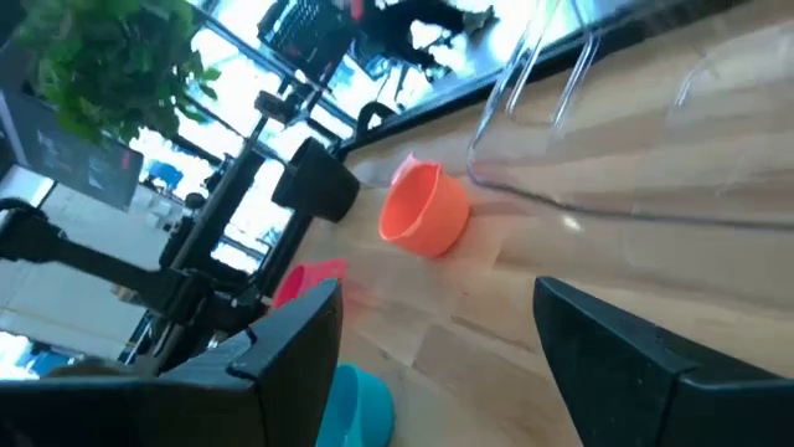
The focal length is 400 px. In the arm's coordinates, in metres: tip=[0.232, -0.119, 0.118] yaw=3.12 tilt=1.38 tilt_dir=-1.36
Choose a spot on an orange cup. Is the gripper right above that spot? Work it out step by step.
Orange cup: at (419, 222)
Where the gripper would land: (681, 432)
Offset right in the picture ≈ -0.086 m
Offset up in the picture ≈ 0.177 m
Picture right, in the arm's axes = (cos(yaw), sin(yaw)) = (cos(3.12), sin(3.12)) = (-1.000, 0.022)
Picture up, in the arm's axes = (-sin(yaw), cos(yaw)) = (-0.022, -1.000)
Move = offset right × picture right + offset up × picture up = -0.086 × (-1.000, 0.022) + 0.177 × (-0.022, -1.000) = (0.082, -0.179) m
Target = tip + move = (0.232, -0.119) + (0.082, -0.179) = (0.314, -0.298) m
Distance to move = √(0.082² + (-0.179)²) = 0.197 m
Lined up (within 0.02 m)? 0.197 ≥ 0.02, so no
